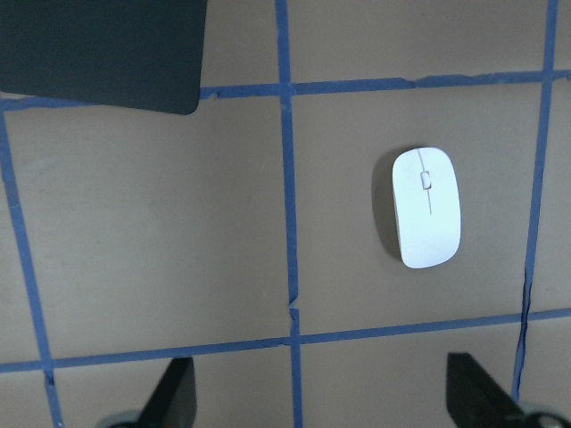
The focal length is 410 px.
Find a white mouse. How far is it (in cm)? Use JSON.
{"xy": [425, 186], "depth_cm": 36.5}
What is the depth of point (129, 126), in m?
0.352
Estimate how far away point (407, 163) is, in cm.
36.6
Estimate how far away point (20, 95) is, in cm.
33.8
